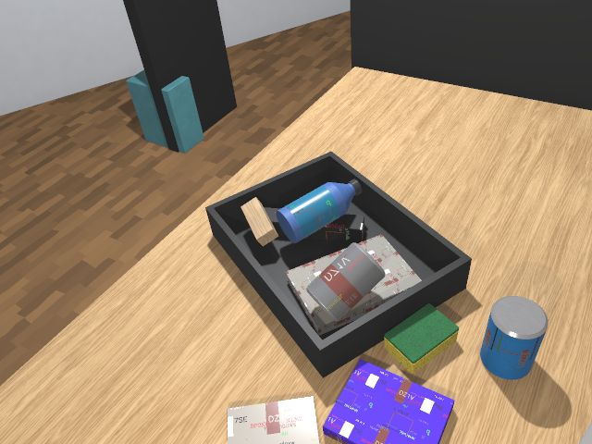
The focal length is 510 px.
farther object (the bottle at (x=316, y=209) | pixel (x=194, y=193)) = Pixel (x=194, y=193)
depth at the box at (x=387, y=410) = 71.1 cm
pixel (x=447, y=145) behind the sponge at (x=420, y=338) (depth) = 42.5 cm
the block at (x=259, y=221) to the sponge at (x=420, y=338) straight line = 36.7 cm
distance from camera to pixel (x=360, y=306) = 84.5 cm
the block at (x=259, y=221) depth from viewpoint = 97.0 cm
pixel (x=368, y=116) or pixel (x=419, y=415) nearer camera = Pixel (x=419, y=415)
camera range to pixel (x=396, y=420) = 69.9 cm
